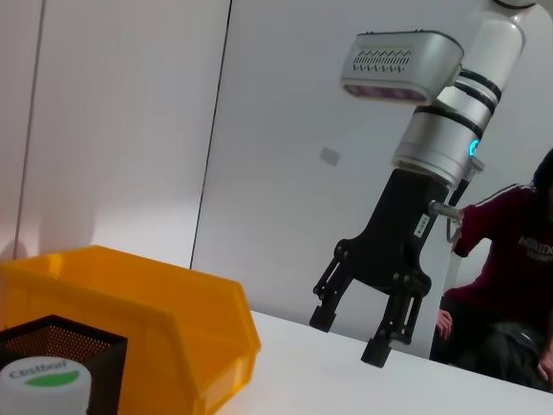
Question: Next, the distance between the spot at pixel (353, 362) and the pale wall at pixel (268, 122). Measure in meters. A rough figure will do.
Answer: 0.39 meters

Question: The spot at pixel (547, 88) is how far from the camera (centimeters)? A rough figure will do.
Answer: 208 centimeters

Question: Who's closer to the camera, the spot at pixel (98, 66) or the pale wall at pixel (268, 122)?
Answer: the spot at pixel (98, 66)

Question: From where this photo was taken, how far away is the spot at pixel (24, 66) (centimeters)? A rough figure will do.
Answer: 54 centimeters

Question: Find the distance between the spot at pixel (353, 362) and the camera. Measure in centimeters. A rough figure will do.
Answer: 76 centimeters

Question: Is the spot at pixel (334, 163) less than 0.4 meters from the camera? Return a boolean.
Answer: false

